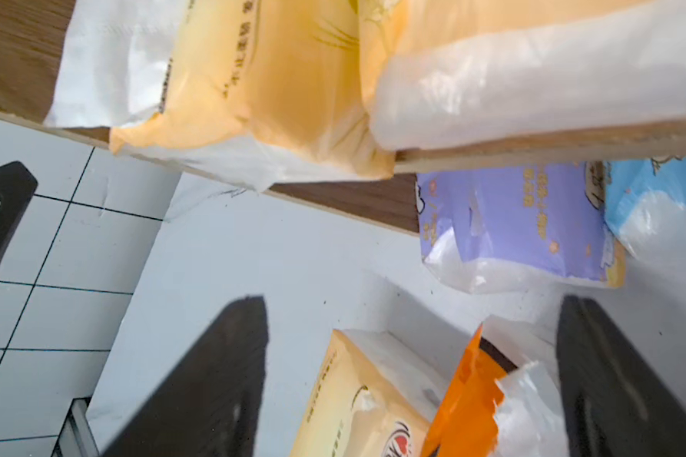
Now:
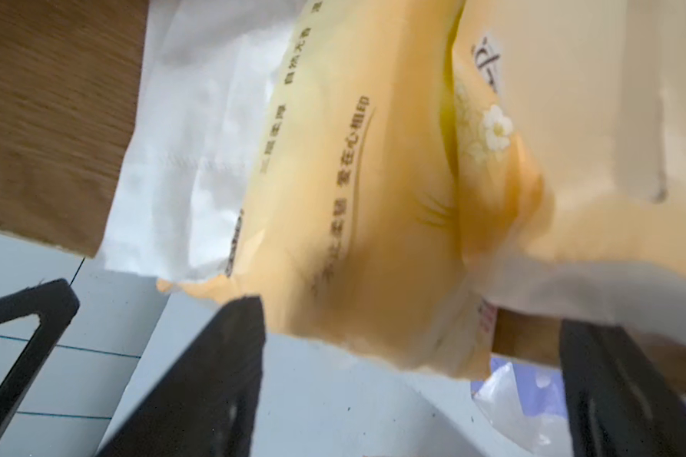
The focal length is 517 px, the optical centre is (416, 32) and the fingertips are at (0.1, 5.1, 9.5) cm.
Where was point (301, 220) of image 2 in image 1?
[216, 50]
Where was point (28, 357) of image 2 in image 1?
out of view
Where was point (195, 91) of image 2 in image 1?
out of view
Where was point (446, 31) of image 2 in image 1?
out of view
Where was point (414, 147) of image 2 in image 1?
out of view
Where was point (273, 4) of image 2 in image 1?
out of view
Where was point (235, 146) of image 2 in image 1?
[164, 11]
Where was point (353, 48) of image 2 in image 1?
out of view
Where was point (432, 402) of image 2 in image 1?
[396, 283]
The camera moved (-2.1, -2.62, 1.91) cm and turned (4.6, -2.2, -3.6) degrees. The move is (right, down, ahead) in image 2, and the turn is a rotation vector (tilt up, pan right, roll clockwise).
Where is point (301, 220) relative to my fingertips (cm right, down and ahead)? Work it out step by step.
In image 1: (216, 50)
Lens distortion: small, but non-square pixels can throw off triangulation
Depth by eye ≈ 10.7 cm
Right of the camera ≈ -2.4 cm
Down from the camera ≈ 3.6 cm
From the fingertips = (right, down, depth) - fingertips = (-2.4, 3.6, 10.7) - (0.1, 5.1, 9.5) = (-2.5, -1.5, 1.2) cm
Would the fingertips close on that exact spot? no
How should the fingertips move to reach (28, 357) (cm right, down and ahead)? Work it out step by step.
In image 1: out of view, so can't triangulate
Depth by eye ≈ 20.8 cm
Right of the camera ≈ -15.6 cm
Down from the camera ≈ 12.2 cm
From the fingertips = (right, down, depth) - fingertips = (-15.6, 12.2, 20.8) - (0.1, 5.1, 9.5) = (-15.7, 7.1, 11.3) cm
Would the fingertips close on that exact spot? no
